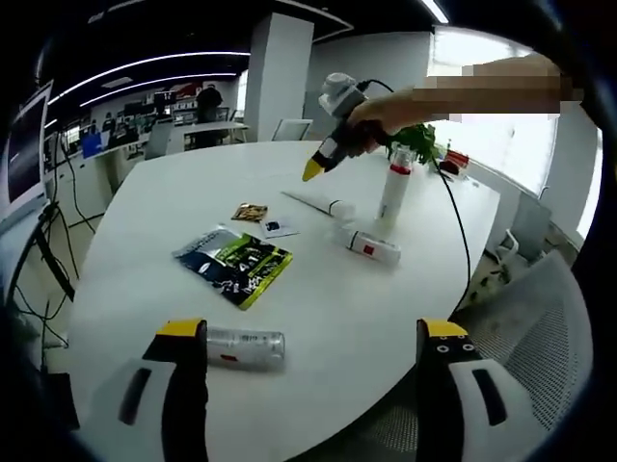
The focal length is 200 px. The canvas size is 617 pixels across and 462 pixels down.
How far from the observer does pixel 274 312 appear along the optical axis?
0.222 meters

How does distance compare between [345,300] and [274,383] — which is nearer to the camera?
[274,383]

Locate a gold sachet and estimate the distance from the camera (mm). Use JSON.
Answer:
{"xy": [250, 211], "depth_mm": 405}

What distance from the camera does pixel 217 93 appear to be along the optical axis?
3.220m

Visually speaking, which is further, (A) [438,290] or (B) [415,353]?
(A) [438,290]

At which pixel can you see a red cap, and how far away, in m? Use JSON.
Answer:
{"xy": [400, 170], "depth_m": 0.357}

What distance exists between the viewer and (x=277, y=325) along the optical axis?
0.208 m

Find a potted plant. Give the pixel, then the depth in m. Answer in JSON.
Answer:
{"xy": [415, 135], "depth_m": 0.886}

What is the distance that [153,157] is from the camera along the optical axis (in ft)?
4.573

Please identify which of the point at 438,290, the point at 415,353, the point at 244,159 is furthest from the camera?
the point at 244,159

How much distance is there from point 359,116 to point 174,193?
0.481 metres

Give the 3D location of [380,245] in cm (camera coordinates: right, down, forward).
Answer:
(10.6, 2.5, 31.0)

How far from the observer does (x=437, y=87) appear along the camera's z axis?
186 millimetres

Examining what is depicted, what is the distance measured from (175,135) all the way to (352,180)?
212.1 centimetres

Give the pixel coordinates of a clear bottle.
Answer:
(246, 346)

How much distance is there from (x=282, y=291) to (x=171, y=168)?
697mm

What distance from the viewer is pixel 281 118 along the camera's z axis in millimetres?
2677

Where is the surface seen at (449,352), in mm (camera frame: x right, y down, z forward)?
(61, 55, 63)

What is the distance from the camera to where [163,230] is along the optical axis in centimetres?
31.5

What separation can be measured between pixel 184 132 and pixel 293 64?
182.0 cm

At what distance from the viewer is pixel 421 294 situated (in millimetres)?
266

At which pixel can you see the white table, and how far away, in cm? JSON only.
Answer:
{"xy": [145, 192], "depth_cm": 43.7}

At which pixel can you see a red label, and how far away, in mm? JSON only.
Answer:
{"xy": [368, 248], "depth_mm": 319}
